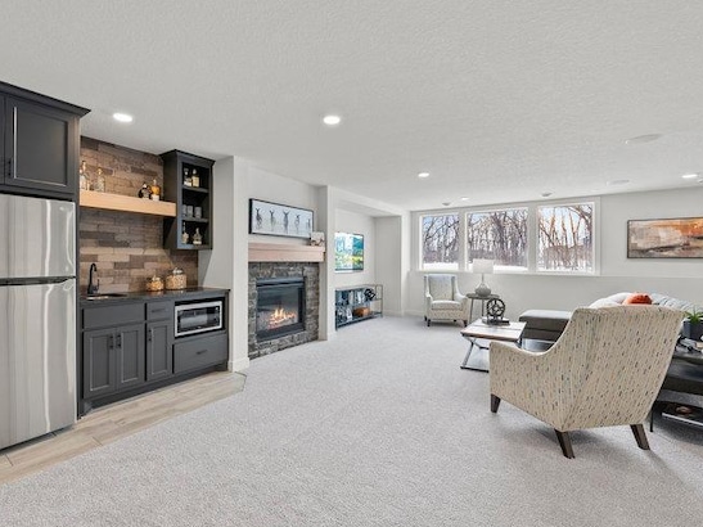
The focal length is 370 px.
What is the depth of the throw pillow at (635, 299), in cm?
409.8
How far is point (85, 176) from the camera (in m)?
3.352
